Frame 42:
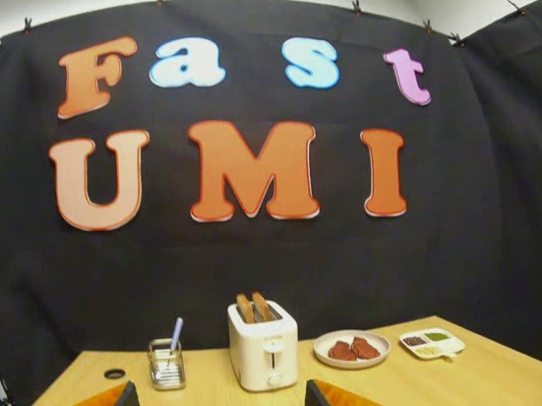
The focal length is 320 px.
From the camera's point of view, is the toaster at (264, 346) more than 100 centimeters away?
nope
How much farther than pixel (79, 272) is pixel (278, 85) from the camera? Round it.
~19 centimeters
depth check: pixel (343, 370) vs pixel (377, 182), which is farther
pixel (377, 182)
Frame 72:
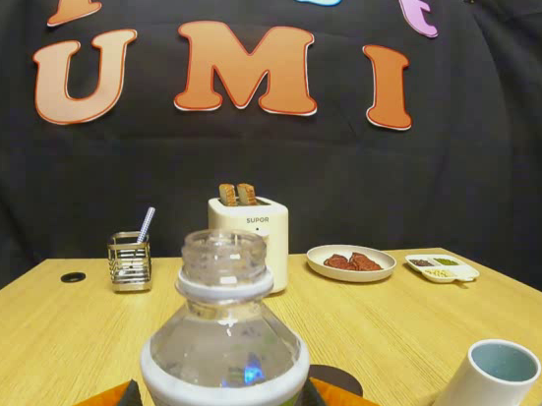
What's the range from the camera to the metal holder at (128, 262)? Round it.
~51 centimeters
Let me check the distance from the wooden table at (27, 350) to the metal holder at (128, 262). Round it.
~25 centimeters
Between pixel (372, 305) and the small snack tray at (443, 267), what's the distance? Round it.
~29 centimeters
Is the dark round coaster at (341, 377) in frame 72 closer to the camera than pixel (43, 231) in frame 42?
yep
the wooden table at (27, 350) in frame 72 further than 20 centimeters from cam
yep
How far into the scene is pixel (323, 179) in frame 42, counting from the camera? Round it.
~92 centimeters
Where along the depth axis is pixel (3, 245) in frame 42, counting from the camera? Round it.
~69 centimeters
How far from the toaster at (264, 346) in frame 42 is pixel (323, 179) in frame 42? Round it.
~56 centimeters
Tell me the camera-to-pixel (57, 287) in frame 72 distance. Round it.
~48 centimeters
